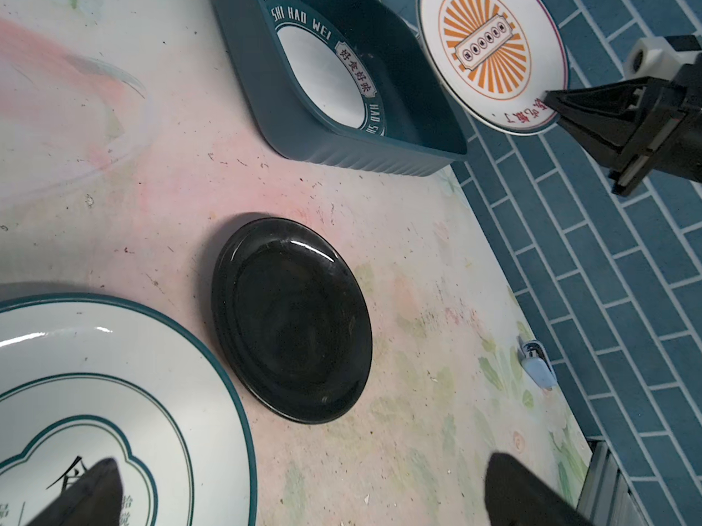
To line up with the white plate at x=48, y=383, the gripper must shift left.
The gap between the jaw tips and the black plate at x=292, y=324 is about twenty centimetres.
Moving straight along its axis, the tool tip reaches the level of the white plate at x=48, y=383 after eight centimetres.
